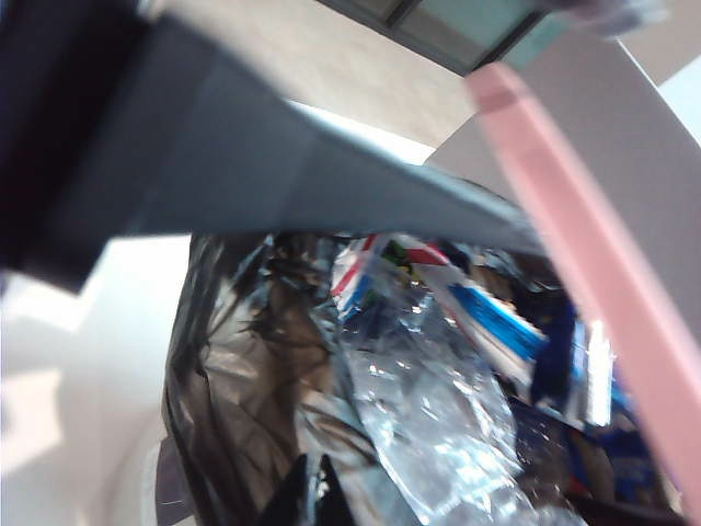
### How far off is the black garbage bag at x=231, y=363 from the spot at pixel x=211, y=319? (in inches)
0.6 inches

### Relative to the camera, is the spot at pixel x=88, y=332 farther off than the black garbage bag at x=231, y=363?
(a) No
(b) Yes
(b)

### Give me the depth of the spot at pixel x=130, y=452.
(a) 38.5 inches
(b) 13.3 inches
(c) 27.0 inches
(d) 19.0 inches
(b)

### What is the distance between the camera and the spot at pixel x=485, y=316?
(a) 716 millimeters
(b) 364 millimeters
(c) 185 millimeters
(c)

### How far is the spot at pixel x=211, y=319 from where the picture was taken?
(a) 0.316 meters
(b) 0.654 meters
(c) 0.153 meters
(c)

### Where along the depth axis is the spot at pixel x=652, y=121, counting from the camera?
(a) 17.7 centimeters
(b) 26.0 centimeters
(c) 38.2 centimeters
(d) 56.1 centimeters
(d)

